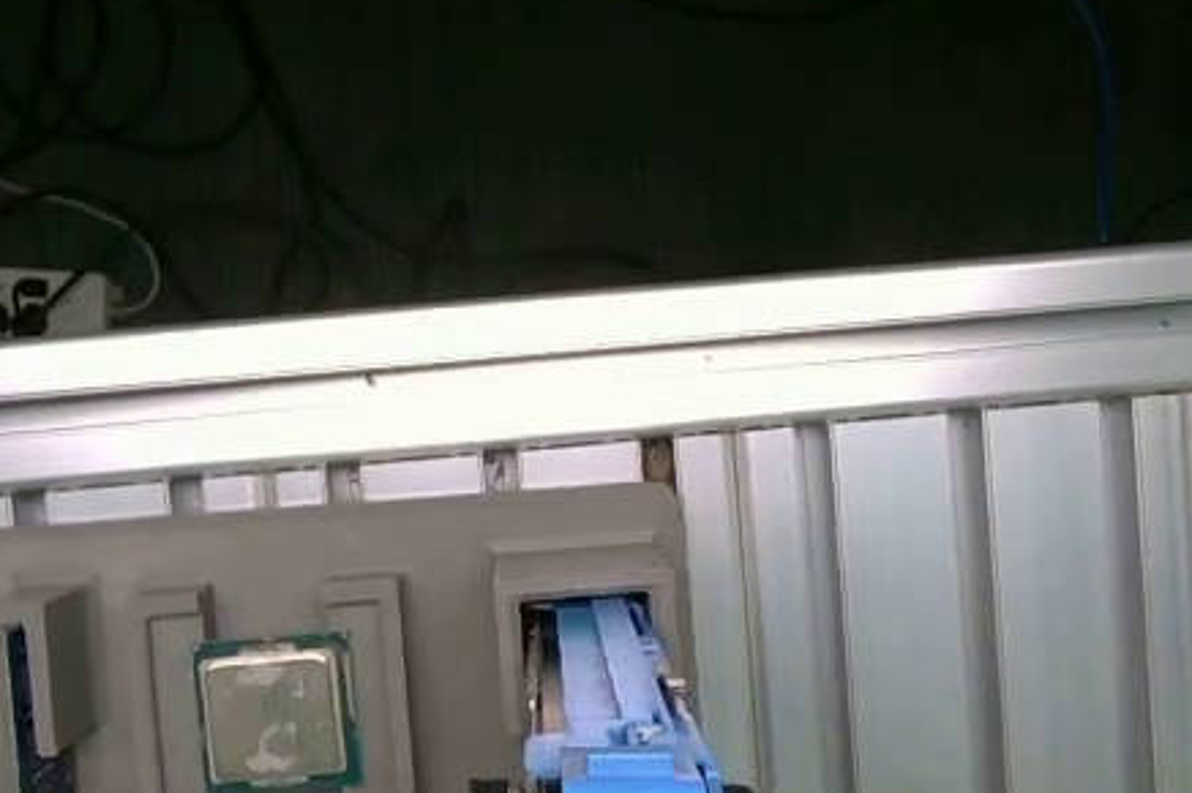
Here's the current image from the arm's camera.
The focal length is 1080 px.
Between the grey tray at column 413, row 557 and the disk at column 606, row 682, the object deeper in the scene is the grey tray.
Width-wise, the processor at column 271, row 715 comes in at 1.4 inches.
